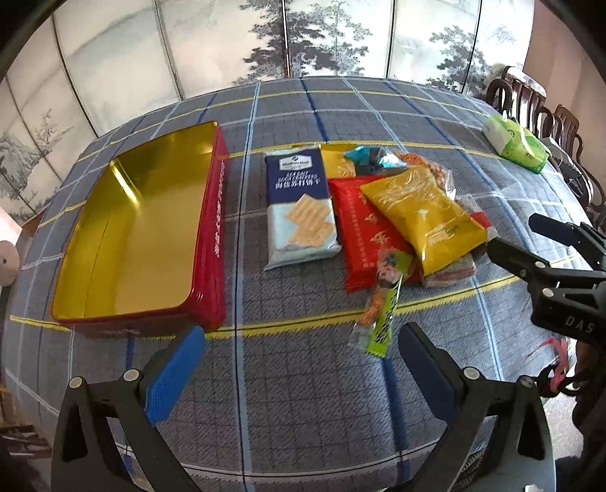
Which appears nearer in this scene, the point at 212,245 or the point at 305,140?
the point at 212,245

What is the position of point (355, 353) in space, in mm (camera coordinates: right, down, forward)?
(35, 64, 143)

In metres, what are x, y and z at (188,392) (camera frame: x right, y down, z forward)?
(-0.081, 0.097, 0.133)

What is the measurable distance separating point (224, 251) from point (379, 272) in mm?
126

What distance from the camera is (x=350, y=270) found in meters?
0.169

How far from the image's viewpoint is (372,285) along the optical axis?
6.44 inches

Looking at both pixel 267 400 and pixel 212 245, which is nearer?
pixel 267 400

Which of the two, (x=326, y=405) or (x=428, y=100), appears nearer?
(x=326, y=405)

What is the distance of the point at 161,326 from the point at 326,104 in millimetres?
399

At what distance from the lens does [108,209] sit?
219mm

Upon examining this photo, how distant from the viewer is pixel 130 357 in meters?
0.143

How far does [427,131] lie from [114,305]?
472 millimetres

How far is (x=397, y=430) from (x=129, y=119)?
4.260 feet

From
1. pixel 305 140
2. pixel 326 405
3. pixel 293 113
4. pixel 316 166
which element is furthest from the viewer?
pixel 293 113

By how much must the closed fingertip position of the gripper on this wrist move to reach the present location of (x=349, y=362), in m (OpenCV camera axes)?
(0.031, 0.034, 0.009)

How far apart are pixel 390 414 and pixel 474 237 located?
14.3cm

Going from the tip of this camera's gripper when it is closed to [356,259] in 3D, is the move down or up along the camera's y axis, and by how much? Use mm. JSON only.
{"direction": "up", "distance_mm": 34}

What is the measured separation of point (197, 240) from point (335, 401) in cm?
13.4

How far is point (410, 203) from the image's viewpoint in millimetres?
161

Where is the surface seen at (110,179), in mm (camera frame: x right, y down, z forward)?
(-256, -105, 221)

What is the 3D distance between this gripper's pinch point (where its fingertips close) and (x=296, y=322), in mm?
30

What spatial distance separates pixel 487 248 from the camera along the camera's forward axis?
12.6 cm

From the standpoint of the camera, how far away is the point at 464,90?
2.642 feet

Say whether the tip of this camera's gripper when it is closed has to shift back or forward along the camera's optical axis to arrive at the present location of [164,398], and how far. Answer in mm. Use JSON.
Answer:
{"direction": "back", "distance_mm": 72}

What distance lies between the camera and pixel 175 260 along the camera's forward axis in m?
0.191

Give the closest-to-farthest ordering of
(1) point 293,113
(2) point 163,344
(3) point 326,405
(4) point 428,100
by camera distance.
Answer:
1. (3) point 326,405
2. (2) point 163,344
3. (1) point 293,113
4. (4) point 428,100

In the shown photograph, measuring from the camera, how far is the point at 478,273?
17.0 cm
